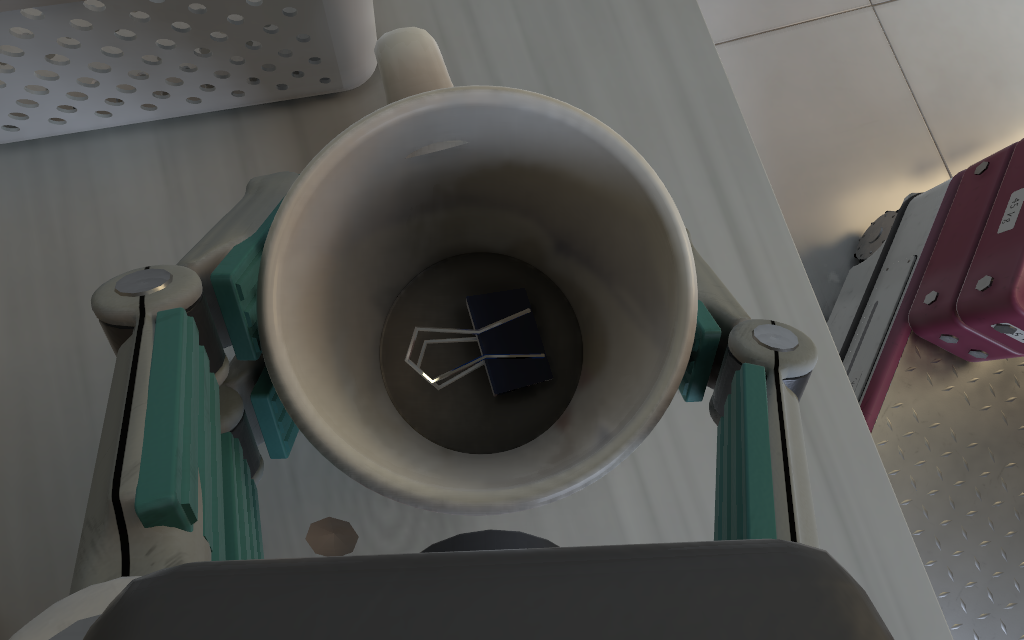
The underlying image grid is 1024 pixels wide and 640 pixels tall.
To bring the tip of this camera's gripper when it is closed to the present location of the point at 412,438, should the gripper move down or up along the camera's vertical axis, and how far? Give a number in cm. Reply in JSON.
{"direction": "down", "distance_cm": 4.2}

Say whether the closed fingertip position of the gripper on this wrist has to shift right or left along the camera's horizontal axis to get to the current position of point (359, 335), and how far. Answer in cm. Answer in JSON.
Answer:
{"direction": "left", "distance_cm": 3.6}

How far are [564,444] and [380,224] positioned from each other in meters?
0.07

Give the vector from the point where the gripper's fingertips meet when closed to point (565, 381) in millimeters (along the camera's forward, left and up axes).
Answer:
(54, -25, -29)

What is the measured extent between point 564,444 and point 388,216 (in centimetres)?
7.0

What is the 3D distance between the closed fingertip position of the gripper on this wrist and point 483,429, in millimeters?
66

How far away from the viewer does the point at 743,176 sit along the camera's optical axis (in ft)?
0.79

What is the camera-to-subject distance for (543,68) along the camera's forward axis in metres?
0.24

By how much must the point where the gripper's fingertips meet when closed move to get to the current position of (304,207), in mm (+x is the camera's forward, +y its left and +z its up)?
(-30, 31, 12)

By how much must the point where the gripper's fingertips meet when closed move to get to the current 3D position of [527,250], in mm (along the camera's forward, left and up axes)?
(49, -12, 14)

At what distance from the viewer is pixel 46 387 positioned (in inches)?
8.29

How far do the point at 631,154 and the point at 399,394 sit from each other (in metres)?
0.11

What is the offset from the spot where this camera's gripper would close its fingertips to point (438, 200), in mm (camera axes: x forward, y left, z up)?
(13, 12, 23)

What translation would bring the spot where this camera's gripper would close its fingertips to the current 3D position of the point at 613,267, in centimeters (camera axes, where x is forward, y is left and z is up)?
(0.6, -3.3, 0.4)

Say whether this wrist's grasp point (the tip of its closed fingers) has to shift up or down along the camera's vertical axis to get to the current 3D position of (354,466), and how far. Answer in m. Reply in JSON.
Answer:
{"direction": "down", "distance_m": 0.033}

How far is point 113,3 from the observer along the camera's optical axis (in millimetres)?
162

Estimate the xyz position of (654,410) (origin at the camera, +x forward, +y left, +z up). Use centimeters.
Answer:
(9.6, -2.5, -1.6)

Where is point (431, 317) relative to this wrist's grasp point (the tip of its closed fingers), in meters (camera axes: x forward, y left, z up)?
(0.055, 0.020, -0.008)

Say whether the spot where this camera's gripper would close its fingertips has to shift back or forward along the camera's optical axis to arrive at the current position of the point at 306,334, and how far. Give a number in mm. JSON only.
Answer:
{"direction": "back", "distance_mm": 22}

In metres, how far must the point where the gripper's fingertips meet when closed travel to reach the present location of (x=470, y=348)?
0.06
